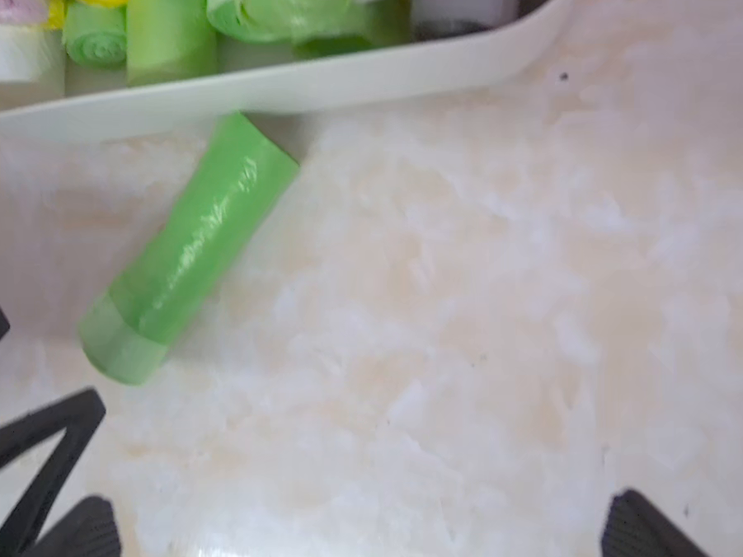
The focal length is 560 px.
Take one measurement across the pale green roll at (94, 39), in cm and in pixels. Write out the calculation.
True size ~ 3.9 cm
Opposite edges: (90, 67), (100, 6)
Size in pixels = sqrt((100 - 90)**2 + (67 - 6)**2) = 62 px
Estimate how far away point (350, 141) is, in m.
0.314
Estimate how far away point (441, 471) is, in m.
0.278
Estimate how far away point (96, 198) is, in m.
0.357
